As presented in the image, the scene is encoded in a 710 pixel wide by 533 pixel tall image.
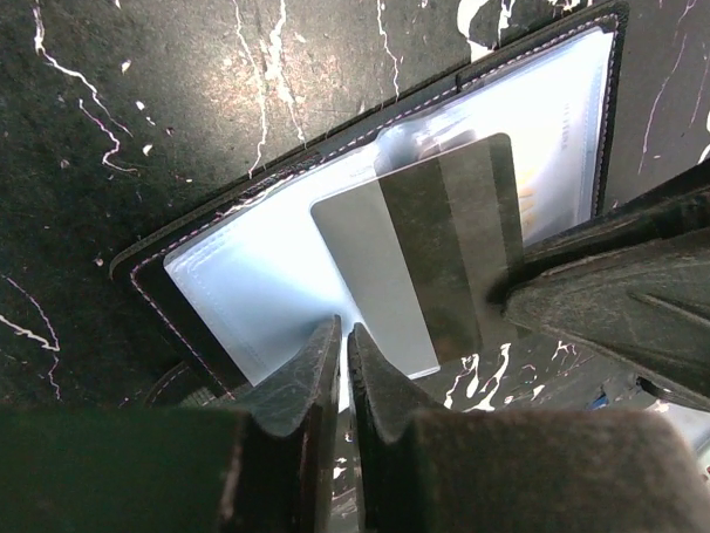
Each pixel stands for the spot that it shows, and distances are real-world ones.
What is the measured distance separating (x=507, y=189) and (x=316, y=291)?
0.062 m

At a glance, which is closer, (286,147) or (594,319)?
(286,147)

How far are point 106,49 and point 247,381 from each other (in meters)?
0.094

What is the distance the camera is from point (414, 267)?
0.459 feet

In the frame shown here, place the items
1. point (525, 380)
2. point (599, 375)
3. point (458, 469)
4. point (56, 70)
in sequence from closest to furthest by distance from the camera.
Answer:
point (458, 469), point (56, 70), point (525, 380), point (599, 375)

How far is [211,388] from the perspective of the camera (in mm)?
139

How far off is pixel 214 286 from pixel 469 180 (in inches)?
2.92

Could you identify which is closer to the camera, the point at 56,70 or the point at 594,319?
the point at 56,70

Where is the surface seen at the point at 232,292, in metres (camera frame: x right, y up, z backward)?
(-0.033, -0.007, -0.122)

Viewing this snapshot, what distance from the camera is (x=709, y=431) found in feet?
2.099

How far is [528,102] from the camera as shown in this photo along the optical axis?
133 mm

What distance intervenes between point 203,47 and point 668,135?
0.626ft

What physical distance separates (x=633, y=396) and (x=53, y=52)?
0.424m

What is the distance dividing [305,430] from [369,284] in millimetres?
79

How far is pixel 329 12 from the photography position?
0.332 ft

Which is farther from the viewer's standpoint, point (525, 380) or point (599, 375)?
point (599, 375)

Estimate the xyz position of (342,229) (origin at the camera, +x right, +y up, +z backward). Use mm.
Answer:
(-3, 10, -126)

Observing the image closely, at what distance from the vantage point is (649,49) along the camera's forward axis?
0.159 meters

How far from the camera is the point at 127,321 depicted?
0.117m

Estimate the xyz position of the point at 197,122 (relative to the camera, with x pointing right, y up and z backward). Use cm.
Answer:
(-3.4, 3.1, -10.0)

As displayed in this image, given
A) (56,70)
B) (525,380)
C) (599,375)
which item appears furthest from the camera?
(599,375)

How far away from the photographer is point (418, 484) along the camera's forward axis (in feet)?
0.108

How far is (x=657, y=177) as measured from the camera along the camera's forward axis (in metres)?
0.207
